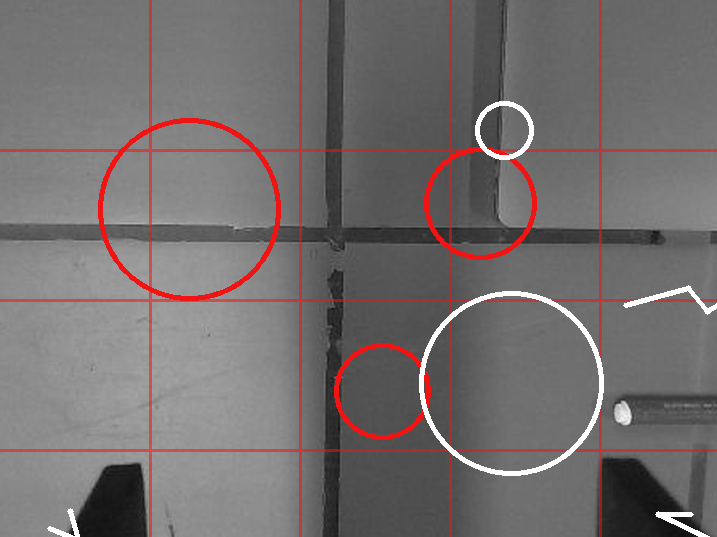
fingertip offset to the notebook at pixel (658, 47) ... Right by 19.5 cm; up by 12.3 cm; forward by 30.3 cm.
